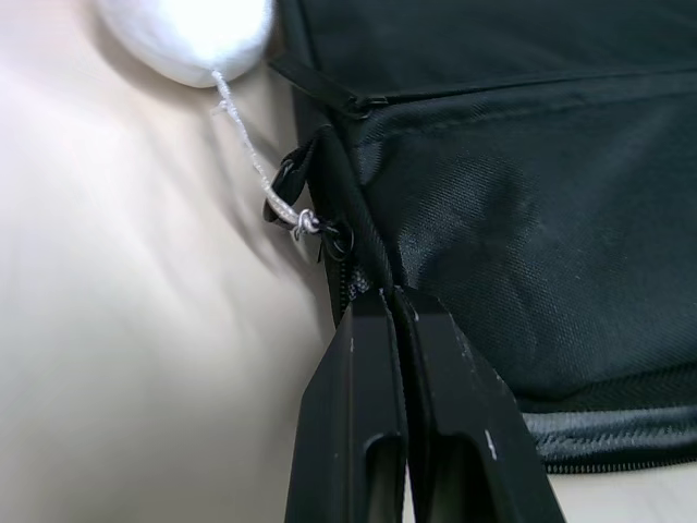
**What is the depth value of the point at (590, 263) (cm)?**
~11.1 centimeters

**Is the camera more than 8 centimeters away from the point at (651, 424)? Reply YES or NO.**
YES

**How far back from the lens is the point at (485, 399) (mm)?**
~63 millimeters

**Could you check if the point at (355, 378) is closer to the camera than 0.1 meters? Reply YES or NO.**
YES

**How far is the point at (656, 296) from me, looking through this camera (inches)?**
~4.4 inches

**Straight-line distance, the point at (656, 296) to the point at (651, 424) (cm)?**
~3.3 centimeters

